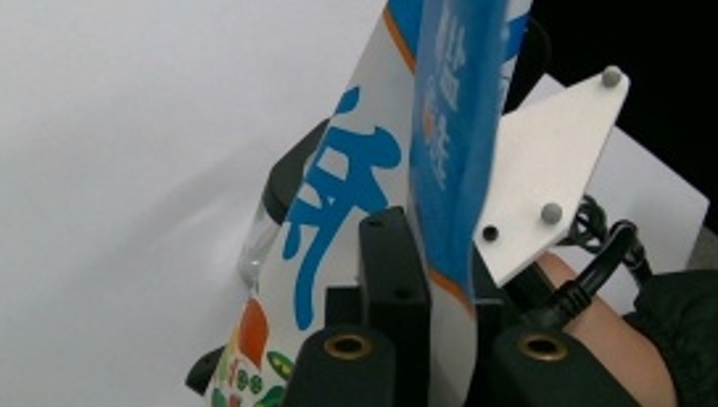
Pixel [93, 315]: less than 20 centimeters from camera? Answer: No.
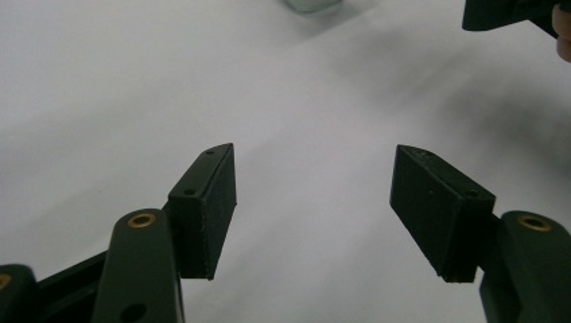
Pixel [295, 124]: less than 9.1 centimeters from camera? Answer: No.
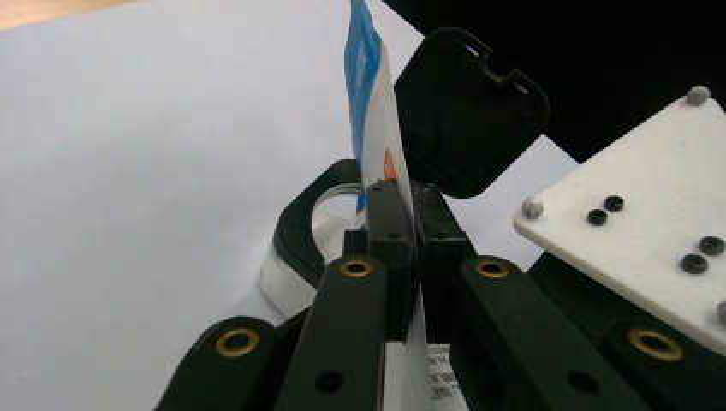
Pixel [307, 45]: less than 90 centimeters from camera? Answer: Yes.
